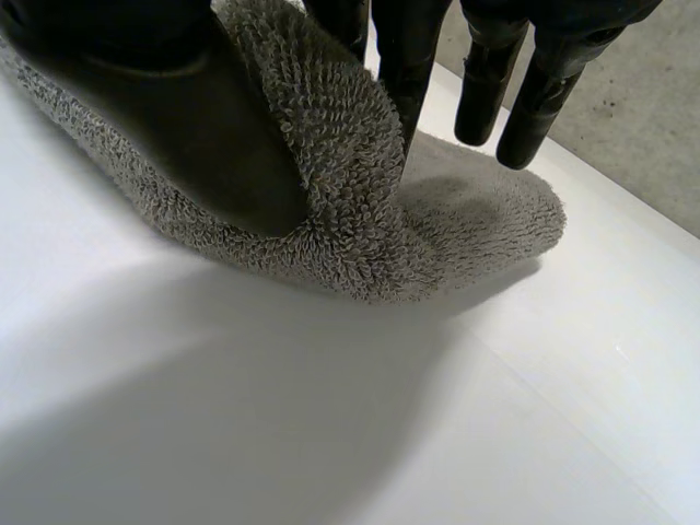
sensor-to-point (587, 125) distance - 59.5cm.
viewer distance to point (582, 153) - 60.6cm.
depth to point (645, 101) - 55.0cm.
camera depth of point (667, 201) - 56.1cm.
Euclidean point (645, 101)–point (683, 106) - 4.0cm.
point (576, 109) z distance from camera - 59.9cm.
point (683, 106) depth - 52.9cm.
